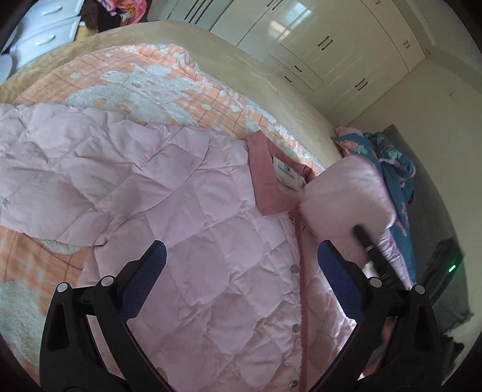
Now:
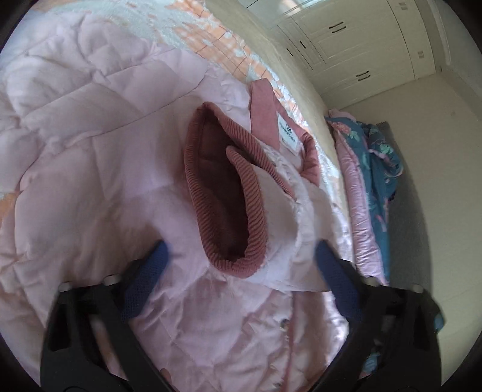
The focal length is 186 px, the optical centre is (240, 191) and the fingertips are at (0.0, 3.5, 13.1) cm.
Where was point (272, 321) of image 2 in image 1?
[282, 325]
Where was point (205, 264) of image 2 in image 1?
[225, 283]
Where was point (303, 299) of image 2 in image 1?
[313, 308]
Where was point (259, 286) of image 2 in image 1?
[269, 298]
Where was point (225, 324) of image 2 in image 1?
[241, 323]
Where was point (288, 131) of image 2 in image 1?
[287, 171]
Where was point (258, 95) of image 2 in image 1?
[254, 149]
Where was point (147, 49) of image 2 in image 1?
[161, 135]
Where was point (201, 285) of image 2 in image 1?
[223, 296]
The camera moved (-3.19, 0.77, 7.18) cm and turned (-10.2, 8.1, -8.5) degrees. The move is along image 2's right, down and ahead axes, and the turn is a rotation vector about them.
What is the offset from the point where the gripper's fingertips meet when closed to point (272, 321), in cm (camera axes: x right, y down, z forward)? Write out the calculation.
Match in image 1: (282, 325)
Lens distortion: too large to triangulate
Depth by eye ≈ 16.2 cm
Right of the camera ≈ 3.4 cm
Down from the camera ≈ 13.9 cm
Offset = (right, down, depth) − fingertips = (3.4, 13.9, 16.2) − (0.0, 3.5, 13.1) = (3.4, 10.4, 3.1) cm
Between the fingers? no
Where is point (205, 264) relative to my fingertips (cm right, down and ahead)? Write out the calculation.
Match in image 1: (225, 283)
Lens distortion: too large to triangulate
Depth by eye ≈ 12.9 cm
Right of the camera ≈ -2.6 cm
Down from the camera ≈ 5.4 cm
Offset = (right, down, depth) − fingertips = (-2.6, 5.4, 12.9) − (0.0, 3.5, 13.1) = (-2.6, 1.9, -0.2) cm
Between the fingers? no
